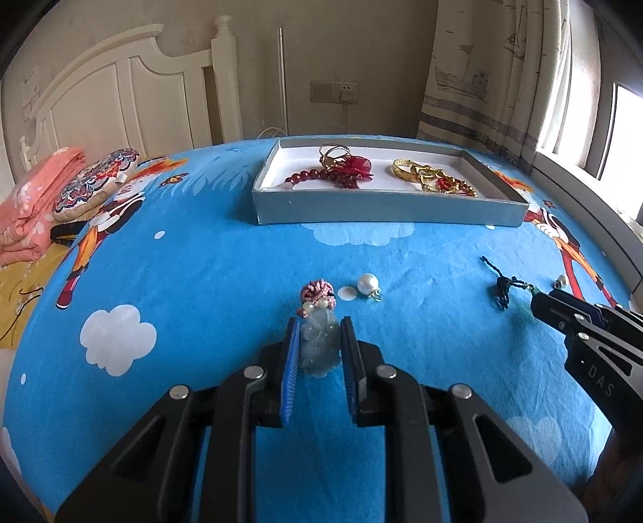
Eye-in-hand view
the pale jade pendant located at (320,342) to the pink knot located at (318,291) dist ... 29mm.
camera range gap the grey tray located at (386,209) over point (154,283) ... 40mm.
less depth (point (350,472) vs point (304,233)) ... Point (350,472).
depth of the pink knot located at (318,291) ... 132mm.
